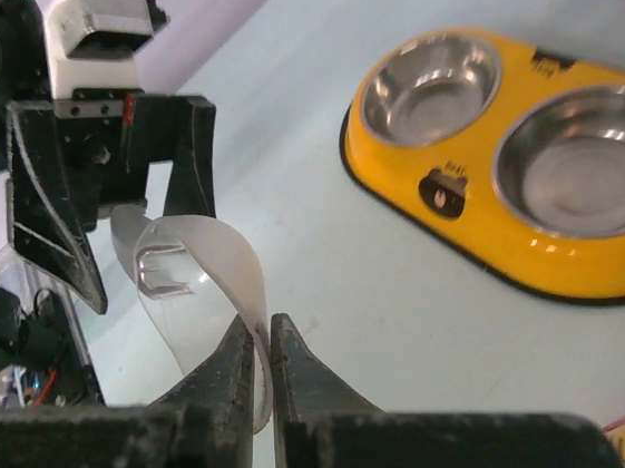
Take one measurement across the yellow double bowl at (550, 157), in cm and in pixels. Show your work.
Actual span ≈ 20.0 cm
Edges: (510, 281), (575, 61)
Span in the image = sqrt((575 - 510)^2 + (281 - 61)^2) = 229 px
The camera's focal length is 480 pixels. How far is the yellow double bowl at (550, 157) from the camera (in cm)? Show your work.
Distance from the camera = focal length * actual span / span in the image = 480 * 20.0 / 229 = 41.9 cm
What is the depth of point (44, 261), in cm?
30.2
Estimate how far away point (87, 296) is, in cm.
28.9
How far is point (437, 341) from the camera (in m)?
0.419
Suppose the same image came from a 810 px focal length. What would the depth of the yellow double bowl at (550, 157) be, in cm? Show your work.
Distance from the camera = focal length * actual span / span in the image = 810 * 20.0 / 229 = 70.7 cm
